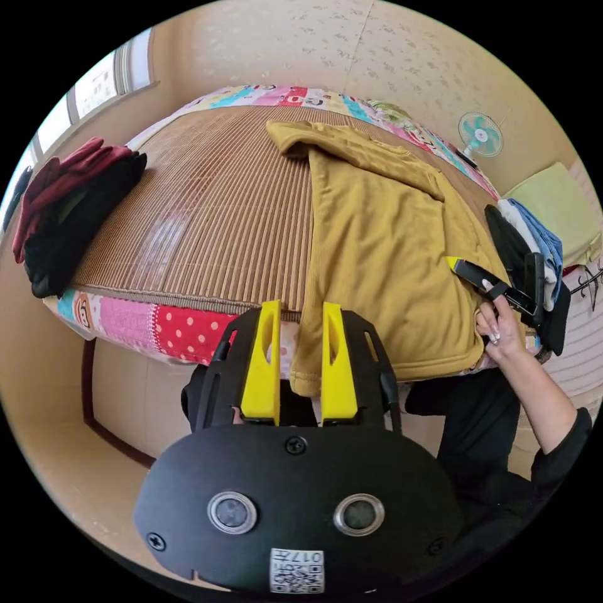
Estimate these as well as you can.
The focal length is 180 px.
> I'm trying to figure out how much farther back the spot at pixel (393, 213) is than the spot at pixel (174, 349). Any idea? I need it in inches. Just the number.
1.7
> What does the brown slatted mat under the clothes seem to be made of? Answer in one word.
Bamboo
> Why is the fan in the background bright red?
The fan isn't red; it is a light blue-green.
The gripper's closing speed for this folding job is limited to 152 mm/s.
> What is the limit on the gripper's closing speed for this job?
152 mm/s
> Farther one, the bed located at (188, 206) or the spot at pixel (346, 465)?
bed located at (188, 206)
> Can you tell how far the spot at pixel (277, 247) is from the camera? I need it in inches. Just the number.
7.6
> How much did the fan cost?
Can't tell from the photo.
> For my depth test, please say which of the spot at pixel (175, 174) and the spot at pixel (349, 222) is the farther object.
spot at pixel (175, 174)
